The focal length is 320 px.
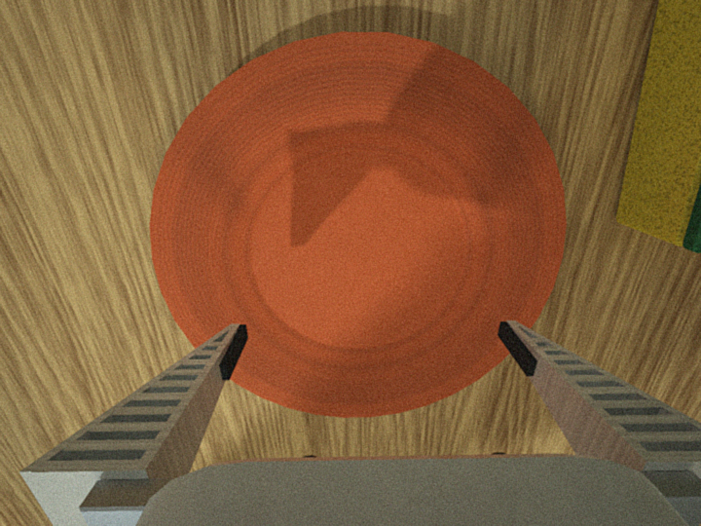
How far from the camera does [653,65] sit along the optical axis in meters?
0.13

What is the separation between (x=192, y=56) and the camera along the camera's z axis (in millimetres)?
126

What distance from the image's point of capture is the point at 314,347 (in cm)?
17.9

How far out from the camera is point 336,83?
119 mm

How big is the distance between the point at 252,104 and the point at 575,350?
21.4 cm

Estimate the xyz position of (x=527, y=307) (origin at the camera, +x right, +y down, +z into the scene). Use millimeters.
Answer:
(87, 22, 159)

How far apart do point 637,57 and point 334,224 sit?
0.459 ft

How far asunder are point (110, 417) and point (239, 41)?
5.19 inches

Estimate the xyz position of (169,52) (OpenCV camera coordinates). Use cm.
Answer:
(-7.0, -8.1, 12.5)

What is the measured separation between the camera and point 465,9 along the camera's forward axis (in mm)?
122

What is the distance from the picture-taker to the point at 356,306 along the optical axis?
17.0 centimetres

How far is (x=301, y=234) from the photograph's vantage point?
153mm

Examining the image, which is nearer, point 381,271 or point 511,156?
point 511,156

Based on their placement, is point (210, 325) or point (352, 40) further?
point (210, 325)

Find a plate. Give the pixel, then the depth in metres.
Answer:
(358, 222), 0.151 metres

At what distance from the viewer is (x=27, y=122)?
0.13 metres

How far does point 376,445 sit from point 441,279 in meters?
0.13

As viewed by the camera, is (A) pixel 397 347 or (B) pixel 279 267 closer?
(B) pixel 279 267
